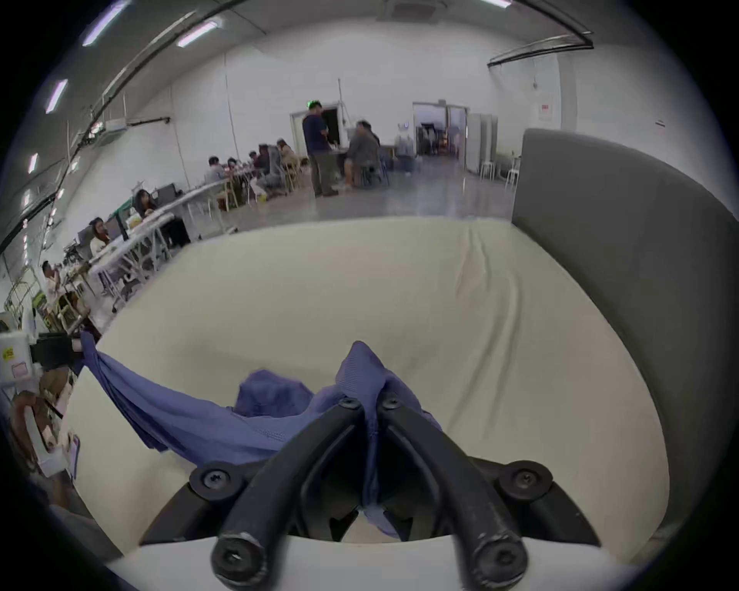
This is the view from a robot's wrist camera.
From the viewpoint of this photo, point [223, 311] is 0.6 metres away.
The camera is separated from point [289, 129] by 4.9 metres.
distance from point [426, 134] to point [308, 119] is roughly 4.6 metres
Going straight from point [223, 311] to point [450, 119] covers 7.6 metres.
